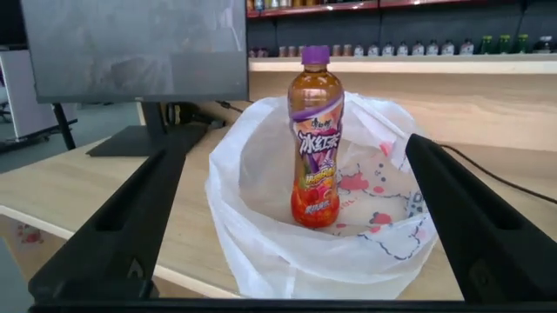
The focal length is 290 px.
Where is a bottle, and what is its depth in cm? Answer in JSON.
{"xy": [316, 91], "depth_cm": 30.8}
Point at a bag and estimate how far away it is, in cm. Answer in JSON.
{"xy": [352, 260], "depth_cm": 28.6}
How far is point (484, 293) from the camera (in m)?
0.076
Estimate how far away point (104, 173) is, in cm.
57.2
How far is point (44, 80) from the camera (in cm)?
64.4
